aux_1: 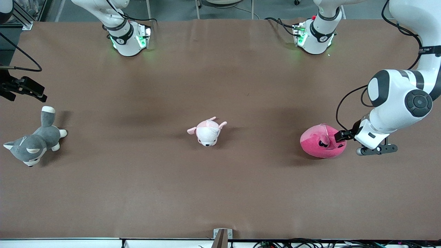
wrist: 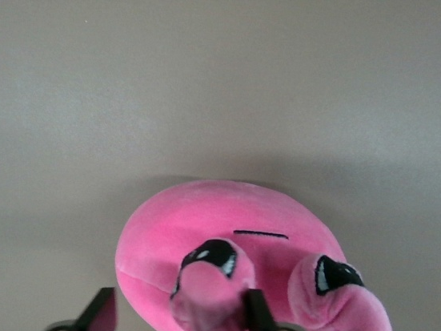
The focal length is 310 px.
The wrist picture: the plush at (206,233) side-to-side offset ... Right by 1.4 cm
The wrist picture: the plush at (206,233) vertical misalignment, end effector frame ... Up by 3.4 cm
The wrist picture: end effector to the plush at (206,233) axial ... 4.2 cm
